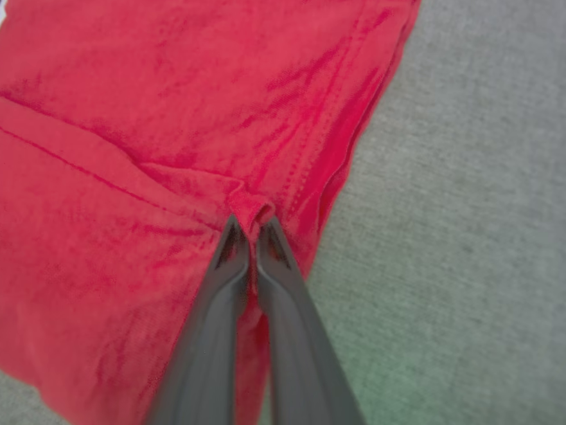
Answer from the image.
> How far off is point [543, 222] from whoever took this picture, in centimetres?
Maybe 11.0 centimetres.
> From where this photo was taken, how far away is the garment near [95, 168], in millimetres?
I'd say 97 millimetres.
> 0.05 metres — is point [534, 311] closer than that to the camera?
No
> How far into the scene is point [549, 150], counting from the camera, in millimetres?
The depth is 116 millimetres.
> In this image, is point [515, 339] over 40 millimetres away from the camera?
Yes
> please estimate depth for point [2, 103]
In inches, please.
It's 3.9 inches away.
